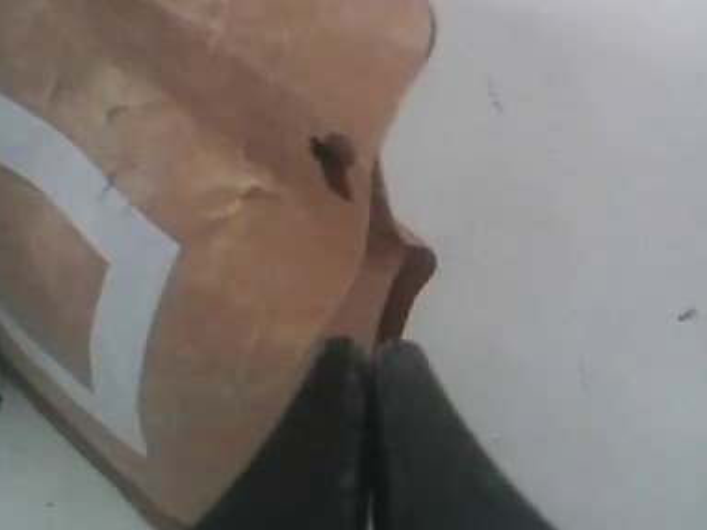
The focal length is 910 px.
(1) How far from the camera would you say pixel (403, 139) is (inches)?
Solution: Approximately 12.9 inches
(2) Camera-to-pixel (475, 201) range (inches)?
Solution: Approximately 12.4 inches
(3) Report the depth value at pixel (2, 397). Report lengths in inches.
Solution: Approximately 10.5 inches
(4) Distance from pixel (589, 230) to pixel (424, 84) (inches)?
Solution: Approximately 3.4 inches
(5) Which of pixel (424, 84) or pixel (596, 325) is the shorter distance from the camera?
Solution: Pixel (596, 325)
(6) Estimate the distance that separates pixel (475, 201) and pixel (2, 397). Report lengths in inches.
Solution: Approximately 6.3 inches
